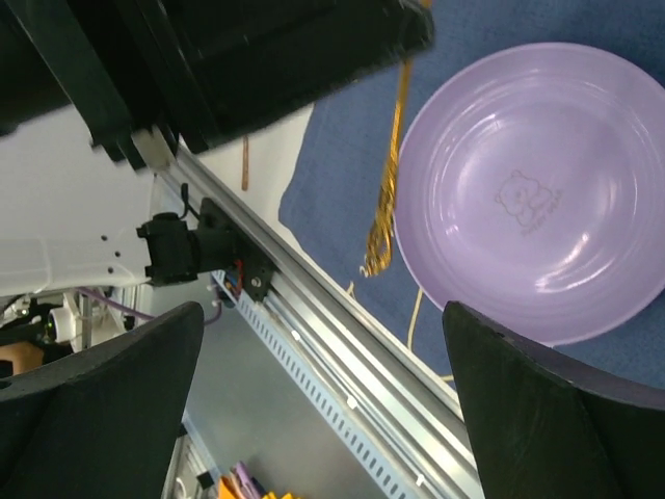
For this image, determine the depth of the surface at x=159, y=399. Reply in plain English.
The surface at x=159, y=399 sits 110mm from the camera.
For this image, determine the depth of the surface at x=607, y=299. Reply in plain English.
The surface at x=607, y=299 sits 249mm from the camera.
For this image, determine the depth of the surface at x=488, y=165. Reply in plain English.
The surface at x=488, y=165 sits 304mm from the camera.
For this image, determine the depth of the surface at x=652, y=214. Reply in plain English.
The surface at x=652, y=214 sits 234mm from the camera.
For this image, determine the depth of the surface at x=208, y=396. Reply in plain English.
The surface at x=208, y=396 sits 744mm from the camera.
For this image, determine the depth of the surface at x=128, y=472. Reply in plain English.
The surface at x=128, y=472 sits 94mm from the camera.
The surface at x=99, y=86 — depth? Reply in plain English.
In this image, the depth of the surface at x=99, y=86 is roughly 89mm.
